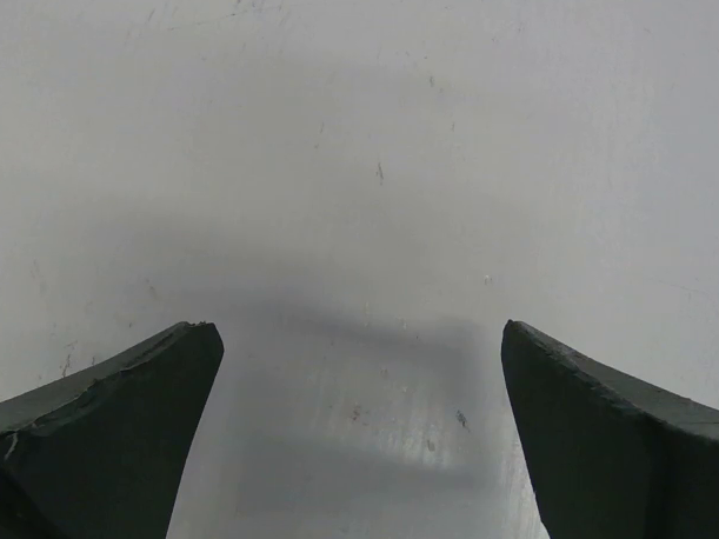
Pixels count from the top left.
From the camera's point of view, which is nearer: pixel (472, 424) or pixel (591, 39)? pixel (472, 424)
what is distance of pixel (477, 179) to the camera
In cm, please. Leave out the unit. 22.0
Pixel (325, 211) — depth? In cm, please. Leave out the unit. 21.5
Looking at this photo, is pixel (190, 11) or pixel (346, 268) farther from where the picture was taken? pixel (190, 11)
